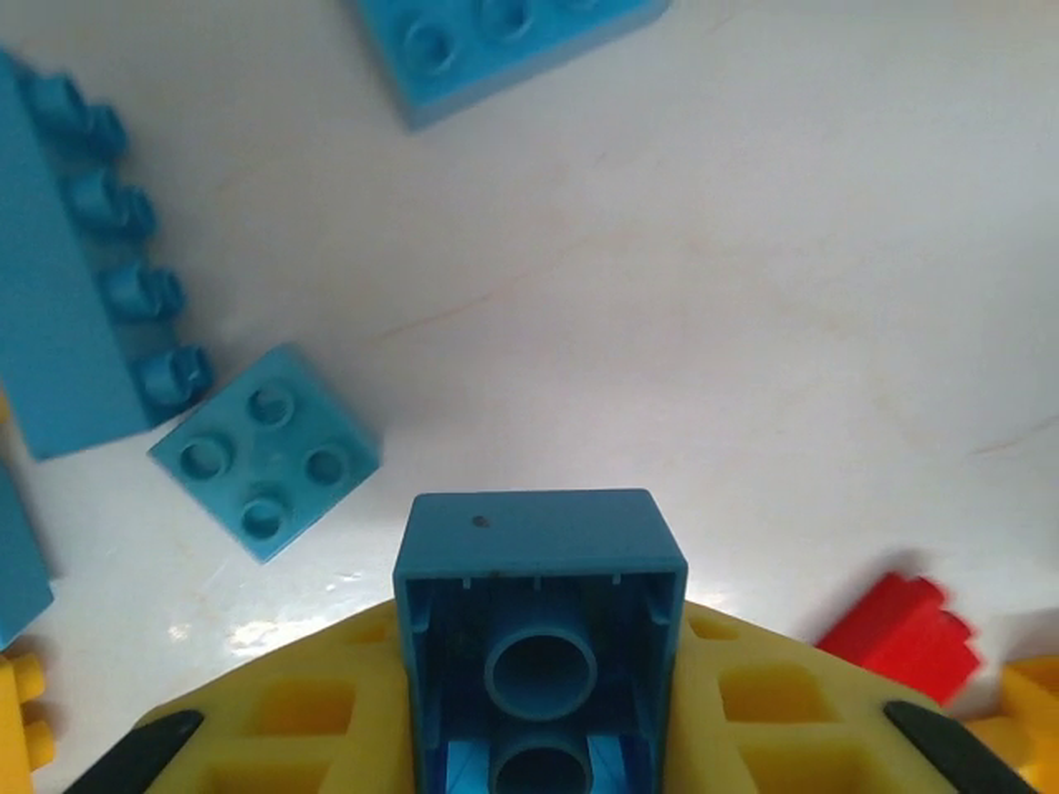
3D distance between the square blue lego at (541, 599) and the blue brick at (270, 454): 7.5cm.
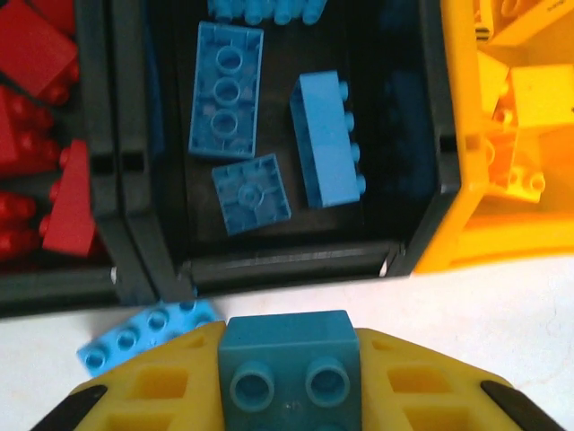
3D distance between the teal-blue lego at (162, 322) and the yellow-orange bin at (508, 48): 26.0cm.
